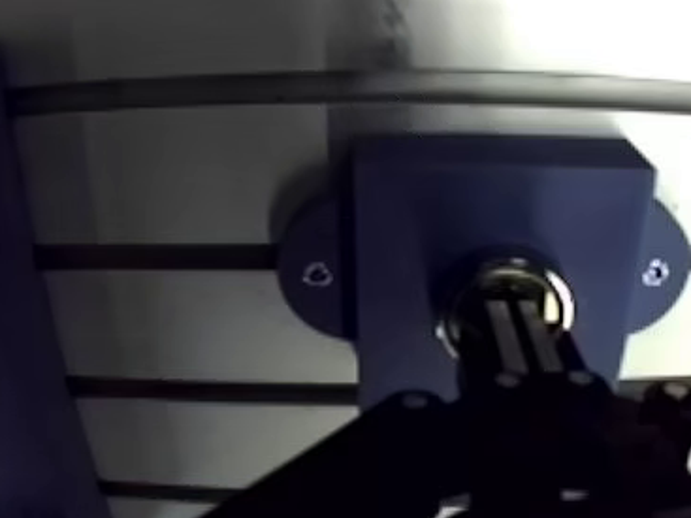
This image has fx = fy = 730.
Looking through the camera, pixel (249, 117) is about 18.9 cm away.
Looking at pixel (12, 500) and pixel (392, 138), the one further back is pixel (12, 500).
The straight-line distance between pixel (174, 307) and pixel (270, 202) is 4.8 cm.
The camera sees pixel (556, 38) at a depth of 17.4 cm.
Looking through the camera, pixel (208, 291) is about 21.5 cm away.
The distance from the camera to pixel (174, 307) is 21.8 cm.
